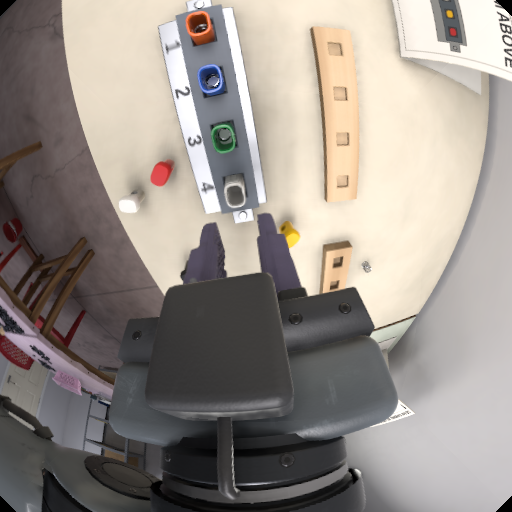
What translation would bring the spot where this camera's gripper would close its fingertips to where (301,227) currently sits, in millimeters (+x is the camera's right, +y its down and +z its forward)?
(70, -20, 108)

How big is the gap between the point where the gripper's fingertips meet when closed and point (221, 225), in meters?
0.10

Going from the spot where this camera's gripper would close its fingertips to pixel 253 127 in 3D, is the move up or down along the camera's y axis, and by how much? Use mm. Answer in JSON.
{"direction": "up", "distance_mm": 107}

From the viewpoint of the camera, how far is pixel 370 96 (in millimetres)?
160

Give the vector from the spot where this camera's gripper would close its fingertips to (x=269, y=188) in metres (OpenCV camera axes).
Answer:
(0.027, -0.059, 0.072)

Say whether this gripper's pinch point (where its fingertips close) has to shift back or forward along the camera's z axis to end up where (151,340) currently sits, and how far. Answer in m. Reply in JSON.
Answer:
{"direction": "back", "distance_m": 0.089}

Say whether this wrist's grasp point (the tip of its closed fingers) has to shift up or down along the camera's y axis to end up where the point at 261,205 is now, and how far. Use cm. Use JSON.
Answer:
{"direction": "up", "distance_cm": 4.2}

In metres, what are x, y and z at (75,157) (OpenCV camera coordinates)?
(-0.980, -0.535, 0.761)

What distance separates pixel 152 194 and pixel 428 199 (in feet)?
1.28

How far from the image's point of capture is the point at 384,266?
328mm

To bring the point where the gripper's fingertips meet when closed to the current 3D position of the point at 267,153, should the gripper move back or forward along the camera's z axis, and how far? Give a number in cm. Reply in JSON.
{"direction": "forward", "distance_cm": 4.6}

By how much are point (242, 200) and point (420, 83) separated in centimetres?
27.1

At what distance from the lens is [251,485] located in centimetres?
2.7

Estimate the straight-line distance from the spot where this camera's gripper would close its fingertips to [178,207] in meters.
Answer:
0.12

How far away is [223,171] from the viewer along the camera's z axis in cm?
18.7

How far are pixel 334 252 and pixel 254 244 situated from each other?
110mm

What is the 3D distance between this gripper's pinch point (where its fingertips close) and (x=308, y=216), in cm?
13.0

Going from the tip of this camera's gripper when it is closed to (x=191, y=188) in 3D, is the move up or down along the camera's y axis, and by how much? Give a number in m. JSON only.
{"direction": "up", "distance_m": 0.059}

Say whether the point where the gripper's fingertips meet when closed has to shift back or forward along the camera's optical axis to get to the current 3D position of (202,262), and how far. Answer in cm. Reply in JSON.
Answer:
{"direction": "back", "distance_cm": 4.3}

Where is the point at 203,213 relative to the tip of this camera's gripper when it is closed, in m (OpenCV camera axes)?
(-0.050, -0.034, 0.085)
